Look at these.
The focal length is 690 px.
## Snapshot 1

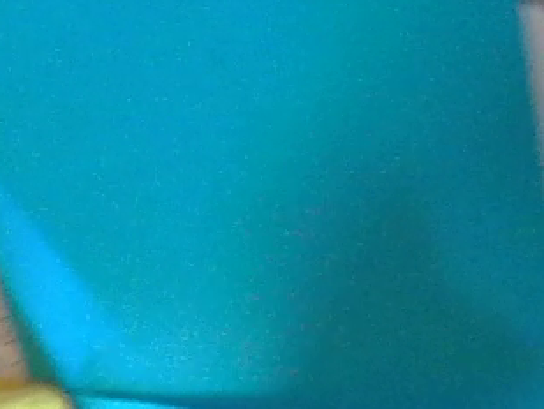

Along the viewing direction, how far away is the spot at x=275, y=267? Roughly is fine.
About 8 centimeters from the camera.
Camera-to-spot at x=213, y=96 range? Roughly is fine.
About 8 centimeters from the camera.
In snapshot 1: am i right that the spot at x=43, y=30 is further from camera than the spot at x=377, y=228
Yes
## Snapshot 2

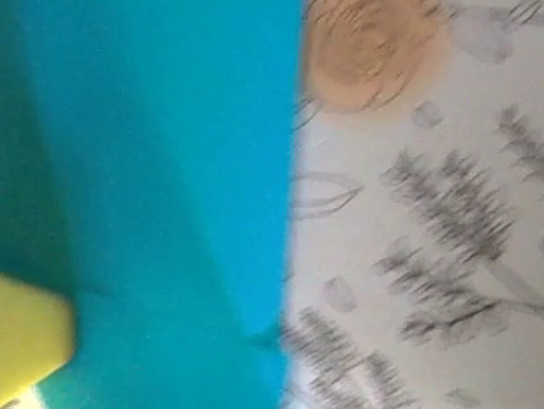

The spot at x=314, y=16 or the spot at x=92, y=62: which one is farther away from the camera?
Looks like the spot at x=92, y=62.
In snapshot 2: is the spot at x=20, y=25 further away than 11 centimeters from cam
Yes
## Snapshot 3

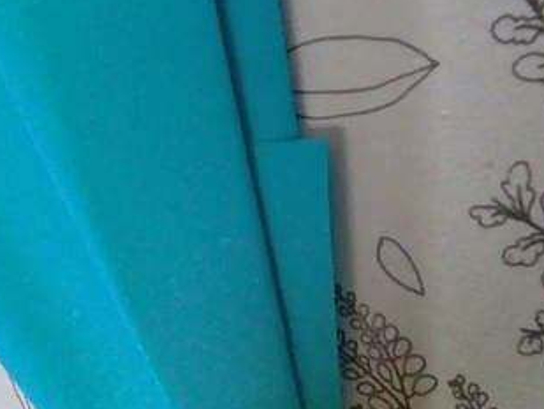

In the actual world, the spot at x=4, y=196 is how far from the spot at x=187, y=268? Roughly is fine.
Best guess: 4 centimeters.
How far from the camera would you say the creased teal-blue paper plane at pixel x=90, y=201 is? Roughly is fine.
Estimated at 9 centimeters.
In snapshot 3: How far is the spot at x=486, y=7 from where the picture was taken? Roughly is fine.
I'd estimate 6 centimeters.
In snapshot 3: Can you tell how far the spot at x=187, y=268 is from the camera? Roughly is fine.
9 centimeters, roughly.
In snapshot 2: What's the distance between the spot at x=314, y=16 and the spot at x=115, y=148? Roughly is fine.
About 6 centimeters.
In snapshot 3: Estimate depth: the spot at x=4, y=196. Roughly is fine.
About 10 centimeters.
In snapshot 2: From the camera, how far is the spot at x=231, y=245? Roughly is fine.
That's 15 centimeters.
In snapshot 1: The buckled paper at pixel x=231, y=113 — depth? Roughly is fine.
Somewhere near 8 centimeters.
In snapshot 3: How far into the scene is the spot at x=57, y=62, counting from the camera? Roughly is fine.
Estimated at 9 centimeters.
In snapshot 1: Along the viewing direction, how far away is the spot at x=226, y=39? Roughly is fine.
Somewhere near 8 centimeters.
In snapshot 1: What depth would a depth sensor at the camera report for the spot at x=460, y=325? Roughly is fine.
7 centimeters.
